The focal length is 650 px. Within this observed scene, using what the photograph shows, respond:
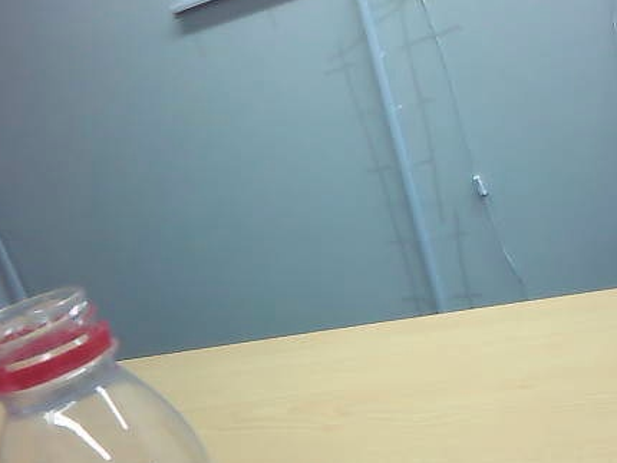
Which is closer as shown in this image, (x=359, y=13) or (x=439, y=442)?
(x=439, y=442)

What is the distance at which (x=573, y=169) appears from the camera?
1714 mm

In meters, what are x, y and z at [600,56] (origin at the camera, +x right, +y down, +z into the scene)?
(0.742, -0.447, 1.616)

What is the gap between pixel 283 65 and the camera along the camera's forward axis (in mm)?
1964

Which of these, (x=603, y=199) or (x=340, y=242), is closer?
(x=603, y=199)

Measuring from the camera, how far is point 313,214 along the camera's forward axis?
2063 millimetres

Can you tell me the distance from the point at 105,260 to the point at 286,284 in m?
0.703

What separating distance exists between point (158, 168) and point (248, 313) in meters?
0.568

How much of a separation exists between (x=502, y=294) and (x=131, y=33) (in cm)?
139.8

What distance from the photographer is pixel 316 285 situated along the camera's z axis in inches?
83.93

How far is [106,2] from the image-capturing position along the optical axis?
2.123m

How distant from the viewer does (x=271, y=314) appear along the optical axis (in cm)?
223.2

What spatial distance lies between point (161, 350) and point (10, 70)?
3.575 ft

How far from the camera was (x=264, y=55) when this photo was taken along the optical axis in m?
1.977

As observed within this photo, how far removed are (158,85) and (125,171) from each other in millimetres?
328

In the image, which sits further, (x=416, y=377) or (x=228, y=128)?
(x=228, y=128)

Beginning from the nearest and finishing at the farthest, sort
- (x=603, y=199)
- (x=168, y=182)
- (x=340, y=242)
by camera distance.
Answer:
(x=603, y=199) < (x=340, y=242) < (x=168, y=182)

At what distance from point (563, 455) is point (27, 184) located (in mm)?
2385

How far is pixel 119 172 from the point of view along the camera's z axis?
2295 millimetres

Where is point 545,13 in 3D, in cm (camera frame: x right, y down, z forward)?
(60.8, -55.9, 164.2)

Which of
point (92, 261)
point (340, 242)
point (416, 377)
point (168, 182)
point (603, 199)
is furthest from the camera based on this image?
point (92, 261)

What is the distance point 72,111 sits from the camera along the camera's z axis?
229.8cm

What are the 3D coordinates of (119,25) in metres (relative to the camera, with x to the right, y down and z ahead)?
(-0.581, -0.641, 2.130)
